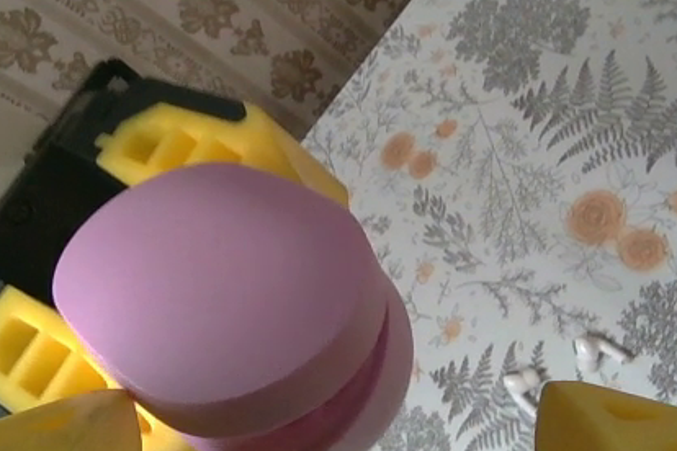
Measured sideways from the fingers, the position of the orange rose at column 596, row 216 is 7.2 inches to the right.
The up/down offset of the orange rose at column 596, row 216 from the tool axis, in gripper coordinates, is 5.6 inches down.
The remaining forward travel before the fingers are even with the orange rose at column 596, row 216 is 12.3 inches.
